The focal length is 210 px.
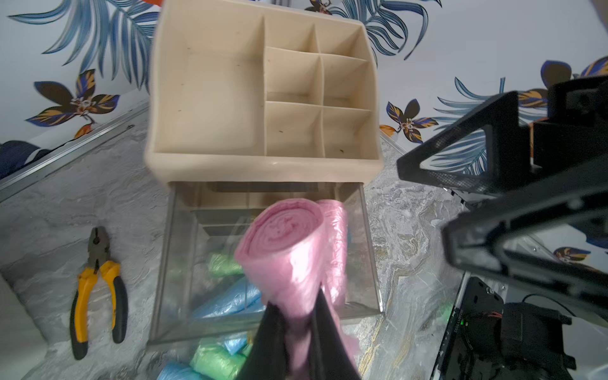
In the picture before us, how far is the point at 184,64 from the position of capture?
226mm

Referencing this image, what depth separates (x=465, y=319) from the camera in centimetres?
40.1

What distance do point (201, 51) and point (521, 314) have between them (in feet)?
1.78

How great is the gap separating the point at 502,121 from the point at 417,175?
6.0cm

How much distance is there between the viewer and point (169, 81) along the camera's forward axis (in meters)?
0.19

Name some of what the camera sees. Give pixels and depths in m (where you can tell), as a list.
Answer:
- pink roll (286,243): 0.081 m
- open drawer (171,263)

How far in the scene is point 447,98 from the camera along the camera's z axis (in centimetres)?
47.4

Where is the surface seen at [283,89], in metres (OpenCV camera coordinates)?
(-0.018, -0.095, 0.238)

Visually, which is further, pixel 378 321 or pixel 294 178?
pixel 378 321

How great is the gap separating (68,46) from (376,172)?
0.50 meters

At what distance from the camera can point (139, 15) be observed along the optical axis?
383mm

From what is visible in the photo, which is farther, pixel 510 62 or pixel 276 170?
pixel 510 62

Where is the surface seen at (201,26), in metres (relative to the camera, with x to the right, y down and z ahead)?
(-0.103, -0.150, 0.223)

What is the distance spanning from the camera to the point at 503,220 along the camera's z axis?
6.6 cm

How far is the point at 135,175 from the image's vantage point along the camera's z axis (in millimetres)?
398

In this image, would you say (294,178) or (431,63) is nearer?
(294,178)

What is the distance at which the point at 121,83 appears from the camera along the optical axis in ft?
1.43

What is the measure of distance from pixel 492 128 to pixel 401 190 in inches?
15.31
